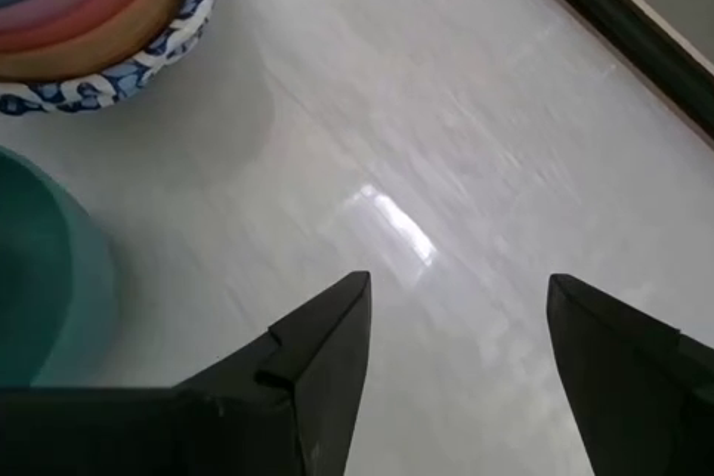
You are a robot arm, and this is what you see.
- the dark green bowl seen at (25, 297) lateral side relative to the gripper: left
- EE vertical move in image to aim at the dark green bowl: down
- the dark green bowl depth (from camera): 258 mm
